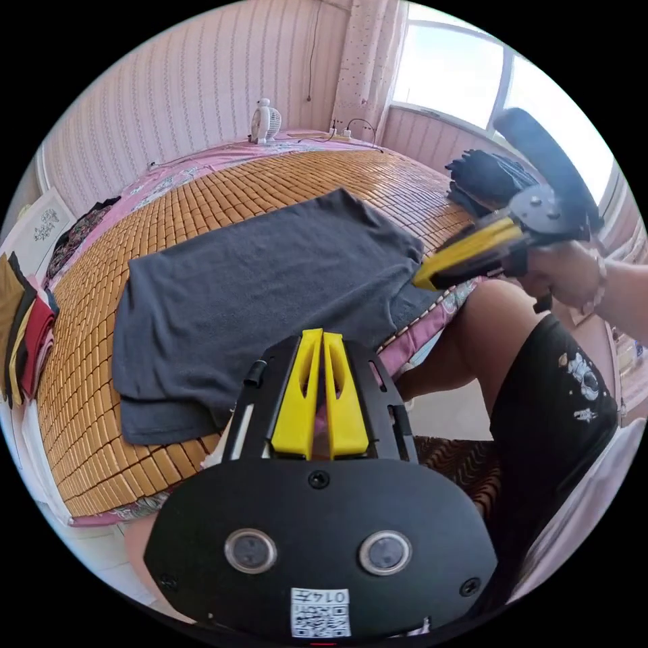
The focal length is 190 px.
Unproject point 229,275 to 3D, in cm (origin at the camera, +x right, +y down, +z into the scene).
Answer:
(-15.1, -8.7, 26.9)

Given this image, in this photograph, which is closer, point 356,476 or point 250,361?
point 356,476

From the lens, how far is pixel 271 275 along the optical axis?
272mm

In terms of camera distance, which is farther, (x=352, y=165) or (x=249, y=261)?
(x=352, y=165)

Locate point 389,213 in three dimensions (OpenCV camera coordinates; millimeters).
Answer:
(155, -287, 402)

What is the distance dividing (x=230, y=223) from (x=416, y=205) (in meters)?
0.503

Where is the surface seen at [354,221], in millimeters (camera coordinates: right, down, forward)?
(60, -230, 360)

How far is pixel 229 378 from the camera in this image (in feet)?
0.652

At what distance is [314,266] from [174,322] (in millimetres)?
227

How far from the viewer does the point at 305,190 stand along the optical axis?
0.432 meters

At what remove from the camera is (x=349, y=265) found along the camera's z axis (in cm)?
29.3

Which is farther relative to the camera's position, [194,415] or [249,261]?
[249,261]

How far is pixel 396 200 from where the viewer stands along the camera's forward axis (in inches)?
17.65

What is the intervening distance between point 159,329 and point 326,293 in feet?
0.832

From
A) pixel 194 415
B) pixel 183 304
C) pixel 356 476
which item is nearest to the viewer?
pixel 356 476

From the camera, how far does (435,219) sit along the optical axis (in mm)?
424

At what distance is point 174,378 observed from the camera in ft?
0.620

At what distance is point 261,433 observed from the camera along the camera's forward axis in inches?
2.44

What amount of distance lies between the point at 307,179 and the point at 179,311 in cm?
53.3

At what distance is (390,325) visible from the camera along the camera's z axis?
0.248 meters

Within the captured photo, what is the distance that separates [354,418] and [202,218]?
532 mm

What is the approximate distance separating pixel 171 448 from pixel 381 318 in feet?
1.022

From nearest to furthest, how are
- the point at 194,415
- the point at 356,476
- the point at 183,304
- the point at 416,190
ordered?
the point at 356,476, the point at 194,415, the point at 183,304, the point at 416,190
